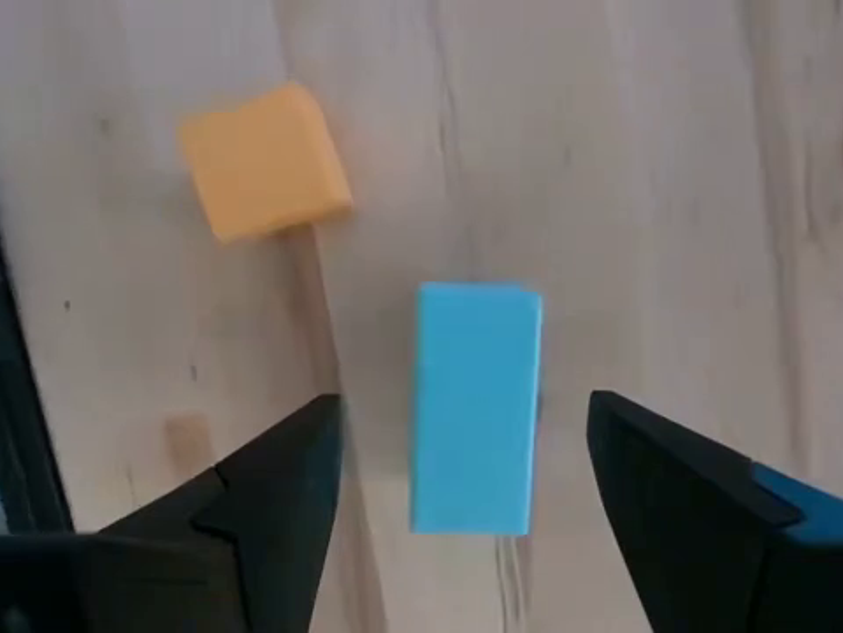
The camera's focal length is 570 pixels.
**If the robot pushed the orange cube at pixel (x=264, y=162) sideways toward the teal block at pixel (x=473, y=408), would it push to the right or left, as seen by the camera?**
right

**If the orange cube at pixel (x=264, y=162) were nudged slightly to the right from the camera's view, would the orange cube at pixel (x=264, y=162) and the teal block at pixel (x=473, y=408) end up closer together or further apart?**
closer together

**If a waterline drawn on the image rose steadily from its bottom edge, which of the teal block at pixel (x=473, y=408) or the orange cube at pixel (x=264, y=162) would it reach first?**
the teal block

